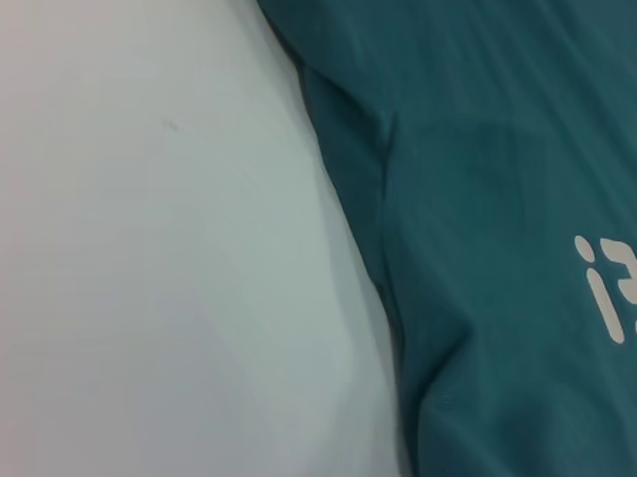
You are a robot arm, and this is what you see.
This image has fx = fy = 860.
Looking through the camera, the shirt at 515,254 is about 32.0 cm away.
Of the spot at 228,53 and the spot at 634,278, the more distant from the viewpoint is the spot at 634,278.
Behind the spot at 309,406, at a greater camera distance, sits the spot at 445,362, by 3.6 cm.
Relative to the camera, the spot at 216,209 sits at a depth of 24.3 cm.
